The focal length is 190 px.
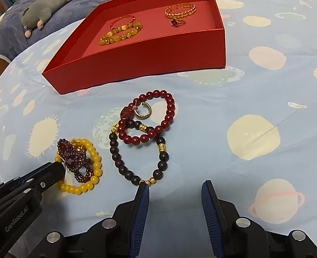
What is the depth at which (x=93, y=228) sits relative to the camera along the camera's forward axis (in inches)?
2.82

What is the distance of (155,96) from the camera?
199mm

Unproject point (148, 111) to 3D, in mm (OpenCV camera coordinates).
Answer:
(-11, -18, 193)

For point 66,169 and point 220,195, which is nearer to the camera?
point 220,195

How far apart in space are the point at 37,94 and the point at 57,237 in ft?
1.04

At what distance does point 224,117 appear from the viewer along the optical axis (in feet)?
0.53

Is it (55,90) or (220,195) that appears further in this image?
(55,90)

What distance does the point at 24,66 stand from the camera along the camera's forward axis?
0.44m

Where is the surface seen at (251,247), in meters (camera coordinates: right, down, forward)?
(0.036, 0.046, 0.057)

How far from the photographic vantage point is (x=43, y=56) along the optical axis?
405mm

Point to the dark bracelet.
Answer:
[119,161]

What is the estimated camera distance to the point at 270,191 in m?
0.12

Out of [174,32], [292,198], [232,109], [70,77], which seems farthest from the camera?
[174,32]

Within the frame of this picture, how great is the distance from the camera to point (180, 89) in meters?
0.19

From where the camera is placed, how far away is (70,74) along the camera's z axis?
22.5 centimetres

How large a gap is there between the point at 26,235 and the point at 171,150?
0.628 feet

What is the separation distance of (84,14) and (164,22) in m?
0.79

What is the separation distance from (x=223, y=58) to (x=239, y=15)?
0.510ft
